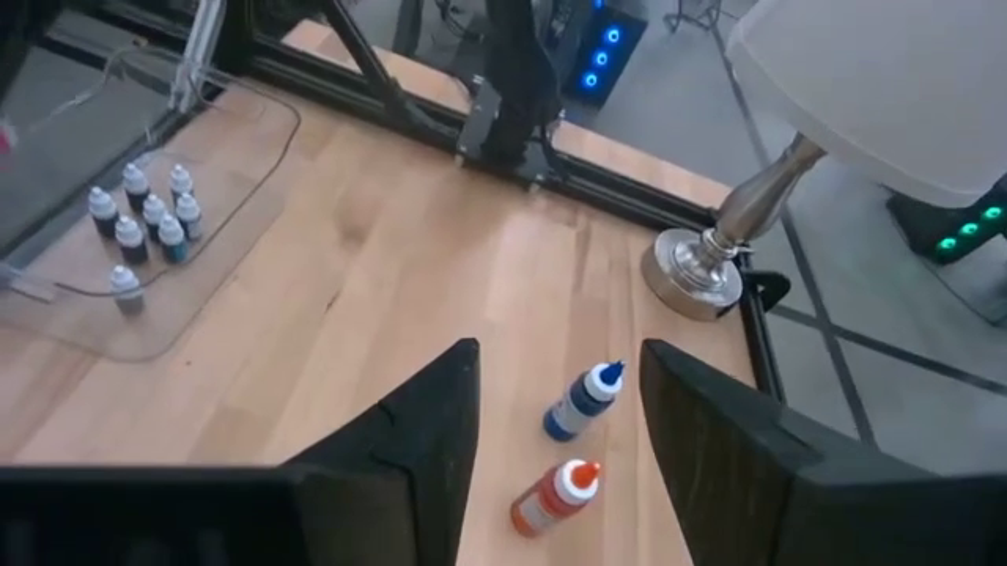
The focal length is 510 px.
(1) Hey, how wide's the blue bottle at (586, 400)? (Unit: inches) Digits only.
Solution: 1.3
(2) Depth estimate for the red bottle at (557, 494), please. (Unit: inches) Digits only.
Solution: 13.8
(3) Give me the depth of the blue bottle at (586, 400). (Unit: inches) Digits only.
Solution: 16.5
